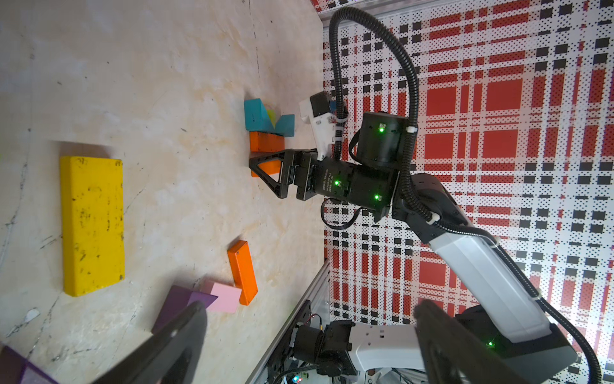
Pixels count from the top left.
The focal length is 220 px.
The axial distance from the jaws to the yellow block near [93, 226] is 6.1cm.
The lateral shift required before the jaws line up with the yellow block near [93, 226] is 15.2cm to the left.
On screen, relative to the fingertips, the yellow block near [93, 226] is higher.
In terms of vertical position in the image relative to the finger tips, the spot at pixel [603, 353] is further down.
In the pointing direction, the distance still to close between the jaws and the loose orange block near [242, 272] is 16.0cm.
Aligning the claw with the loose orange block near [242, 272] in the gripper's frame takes 9.5cm to the left and 14.7cm down.
